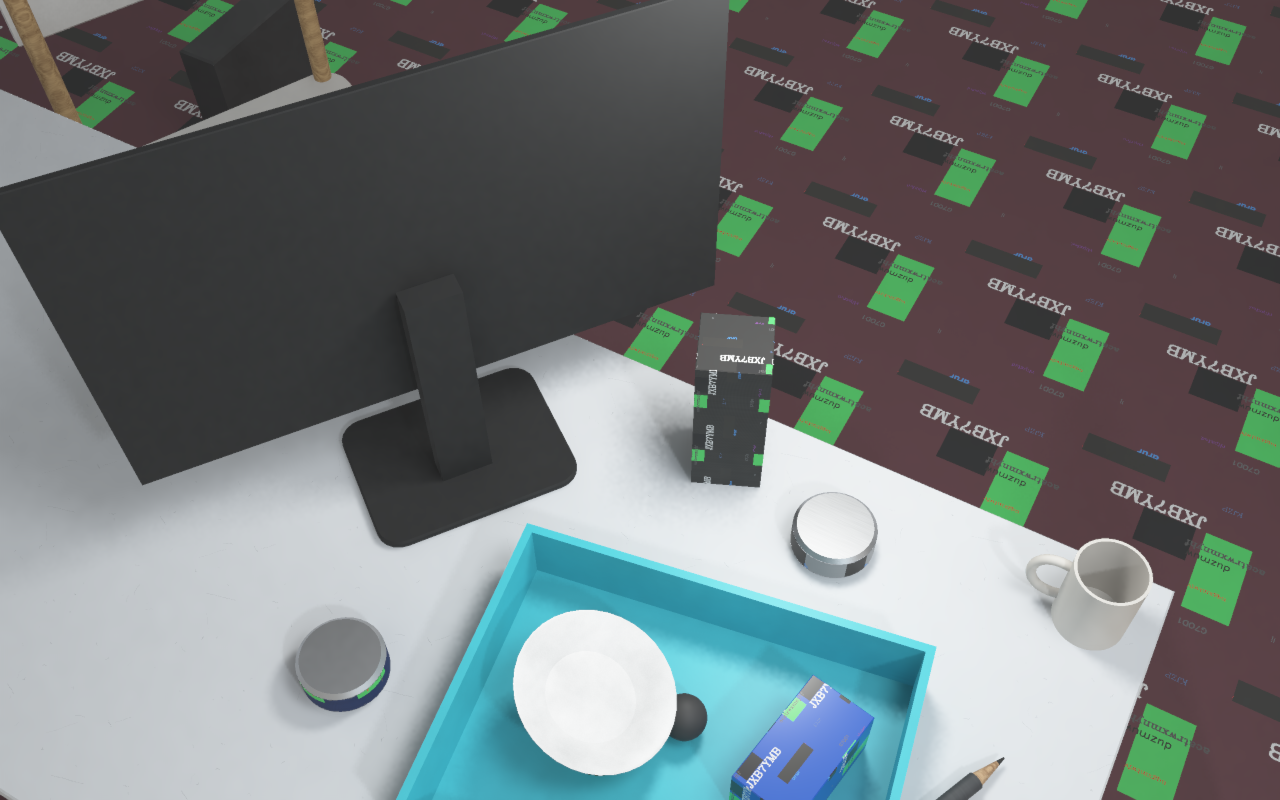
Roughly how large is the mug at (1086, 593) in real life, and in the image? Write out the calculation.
Real span ~ 10.2 cm
Endpoints: (1051, 614), (1145, 560)
Apparent span = sqrt((1145 - 1051)**2 + (614 - 560)**2) = 108 px
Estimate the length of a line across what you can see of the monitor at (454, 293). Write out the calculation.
Real span ~ 59.3 cm
Endpoints: (94, 398), (717, 218)
Apparent span = sqrt((717 - 94)**2 + (398 - 218)**2) = 648 px
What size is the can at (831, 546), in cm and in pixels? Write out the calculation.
Real span ~ 8.8 cm
Endpoints: (825, 576), (842, 493)
Apparent span = sqrt((842 - 825)**2 + (576 - 493)**2) = 85 px
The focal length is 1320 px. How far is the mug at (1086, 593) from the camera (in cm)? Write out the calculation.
Distance = focal length * real span / apparent span = 1320 * 10.2 / 108 = 124.7 cm
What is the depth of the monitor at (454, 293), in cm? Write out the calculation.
Distance = focal length * real span / apparent span = 1320 * 59.3 / 648 = 120.8 cm
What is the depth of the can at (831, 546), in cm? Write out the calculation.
Distance = focal length * real span / apparent span = 1320 * 8.8 / 85 = 136.7 cm
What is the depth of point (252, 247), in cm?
108.0
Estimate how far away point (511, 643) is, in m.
1.281
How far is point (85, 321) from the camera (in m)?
1.063
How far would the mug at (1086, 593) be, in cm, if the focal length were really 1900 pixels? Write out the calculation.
Distance = focal length * real span / apparent span = 1900 * 10.2 / 108 = 179.4 cm
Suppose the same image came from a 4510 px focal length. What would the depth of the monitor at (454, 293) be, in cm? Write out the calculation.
Distance = focal length * real span / apparent span = 4510 * 59.3 / 648 = 412.7 cm
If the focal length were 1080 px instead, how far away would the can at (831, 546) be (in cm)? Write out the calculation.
Distance = focal length * real span / apparent span = 1080 * 8.8 / 85 = 111.8 cm
